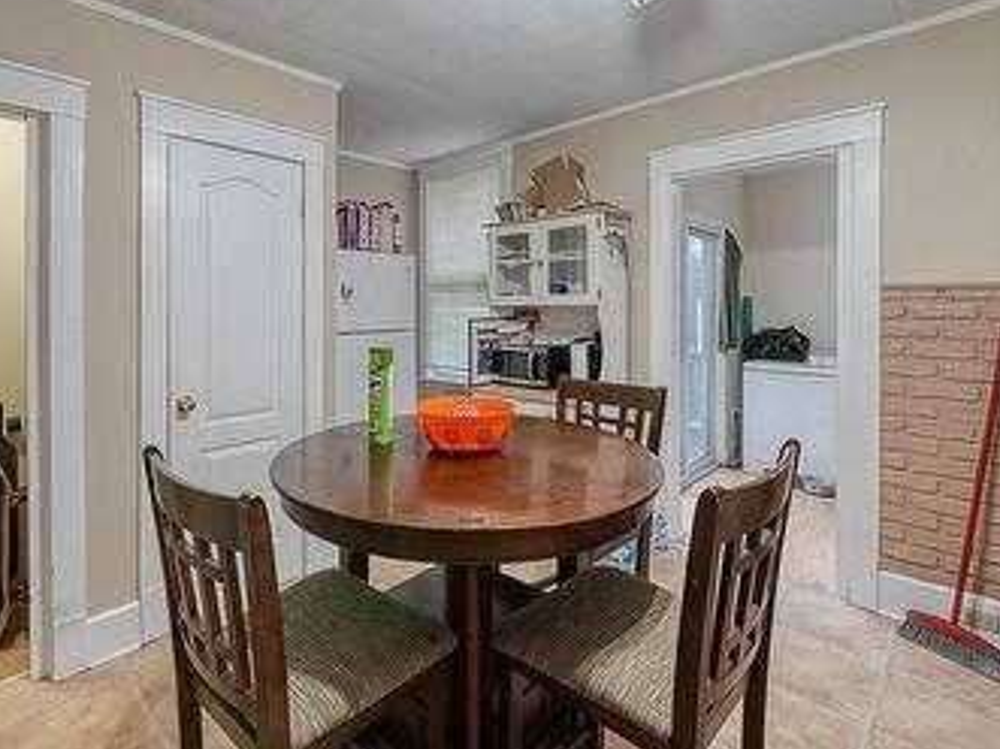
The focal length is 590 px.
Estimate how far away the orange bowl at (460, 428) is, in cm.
153.3
